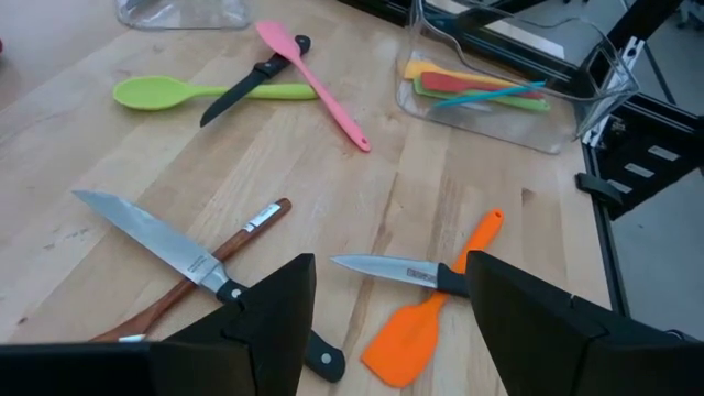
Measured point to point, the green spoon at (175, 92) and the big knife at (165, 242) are 16.3 centimetres apart.
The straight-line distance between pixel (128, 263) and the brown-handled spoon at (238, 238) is 7.4 centimetres.
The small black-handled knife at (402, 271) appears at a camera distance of 27.6 centimetres.
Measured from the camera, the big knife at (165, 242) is 24.1 centimetres away.
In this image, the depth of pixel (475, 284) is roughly 9.8 centimetres.
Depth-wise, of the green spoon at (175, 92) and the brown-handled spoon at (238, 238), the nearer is the brown-handled spoon.
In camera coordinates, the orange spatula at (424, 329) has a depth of 26.2 centimetres.
